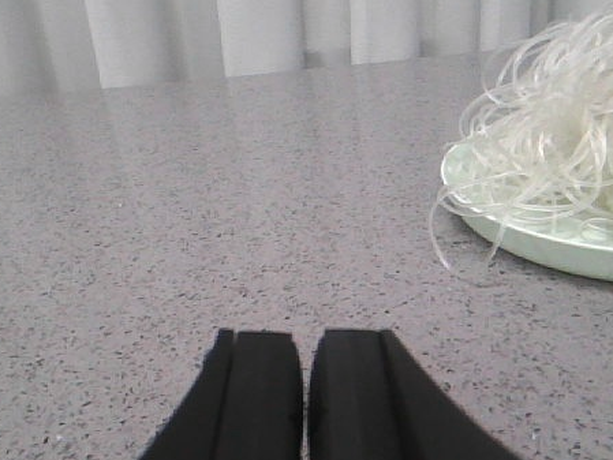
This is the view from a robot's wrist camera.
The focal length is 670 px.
### the camera and the spot at (271, 40) less than 0.42 meters apart? Answer yes or no.
No.

### Which is closer: the spot at (488, 453), the spot at (51, 310)? Reply in plain English.
The spot at (488, 453) is nearer.

### Can you tell how far the spot at (63, 356) is from the camera? Reply in plain English.
0.268 meters.

### the spot at (560, 358) vs the spot at (66, 269), which is further away
Reply in plain English.
The spot at (66, 269) is deeper.

### In this image, is the spot at (6, 415) over 0.38 meters away from the camera? Answer yes or no.
No.

